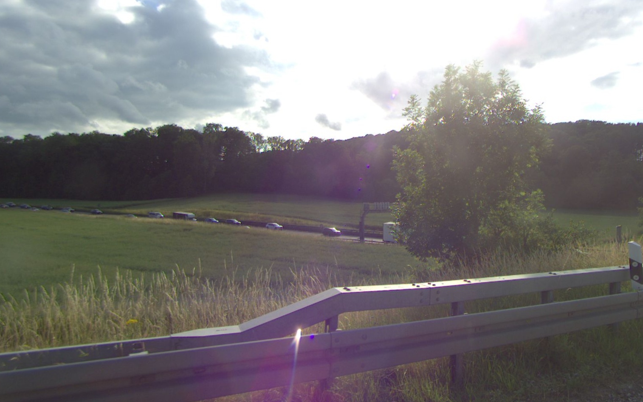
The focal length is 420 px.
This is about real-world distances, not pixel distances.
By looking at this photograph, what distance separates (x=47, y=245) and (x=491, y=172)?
4950 cm

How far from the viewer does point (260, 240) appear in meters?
58.9

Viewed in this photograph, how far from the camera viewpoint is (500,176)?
12.8 meters

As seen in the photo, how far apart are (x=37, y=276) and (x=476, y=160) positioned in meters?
27.2

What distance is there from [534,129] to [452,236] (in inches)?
159

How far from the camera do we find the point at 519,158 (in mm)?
12723

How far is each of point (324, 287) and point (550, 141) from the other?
18537 mm

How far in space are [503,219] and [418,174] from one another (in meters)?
3.24

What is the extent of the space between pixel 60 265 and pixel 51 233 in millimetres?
39456

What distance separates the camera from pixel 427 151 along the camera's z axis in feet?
45.1

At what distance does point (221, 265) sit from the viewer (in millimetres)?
35739

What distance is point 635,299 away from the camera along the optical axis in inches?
185

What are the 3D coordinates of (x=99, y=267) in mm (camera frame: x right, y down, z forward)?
(-16229, 4708, 31816)

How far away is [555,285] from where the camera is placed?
4.30 m

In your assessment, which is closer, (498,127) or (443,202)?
(498,127)

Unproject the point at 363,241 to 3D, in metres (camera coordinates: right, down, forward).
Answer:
(6.27, 5.70, 61.42)

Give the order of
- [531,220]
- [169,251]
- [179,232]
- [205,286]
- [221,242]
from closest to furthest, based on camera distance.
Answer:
1. [531,220]
2. [205,286]
3. [169,251]
4. [221,242]
5. [179,232]

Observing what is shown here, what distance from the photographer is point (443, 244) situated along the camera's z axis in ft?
49.8

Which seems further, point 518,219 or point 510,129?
point 518,219

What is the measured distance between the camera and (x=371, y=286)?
90.7 feet

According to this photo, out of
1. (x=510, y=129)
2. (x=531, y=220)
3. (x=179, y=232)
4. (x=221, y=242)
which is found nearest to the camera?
(x=510, y=129)

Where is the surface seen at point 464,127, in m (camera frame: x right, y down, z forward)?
(4.24, -2.08, 12.17)

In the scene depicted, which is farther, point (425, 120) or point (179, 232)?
point (179, 232)
